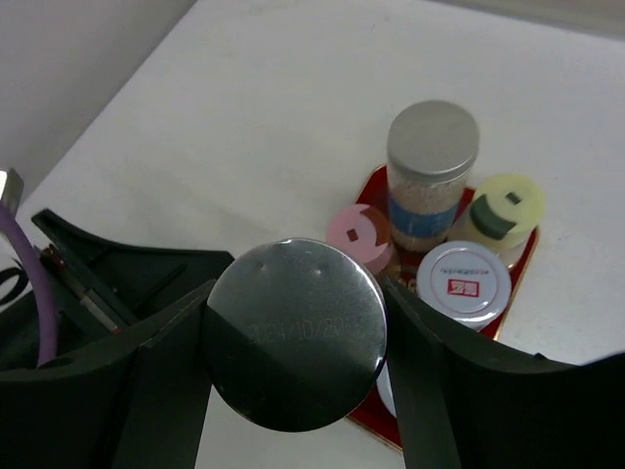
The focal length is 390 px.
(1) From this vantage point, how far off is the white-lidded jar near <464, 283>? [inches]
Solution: Its depth is about 10.3 inches.
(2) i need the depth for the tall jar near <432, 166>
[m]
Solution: I'd say 0.240 metres.
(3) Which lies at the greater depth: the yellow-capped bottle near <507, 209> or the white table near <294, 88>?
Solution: Farther: the white table
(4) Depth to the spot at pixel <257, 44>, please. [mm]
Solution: I'd say 536 millimetres.
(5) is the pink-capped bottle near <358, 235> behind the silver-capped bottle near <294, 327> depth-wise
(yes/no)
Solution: yes
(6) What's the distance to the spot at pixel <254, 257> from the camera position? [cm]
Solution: It's roughly 11.5 centimetres from the lens.
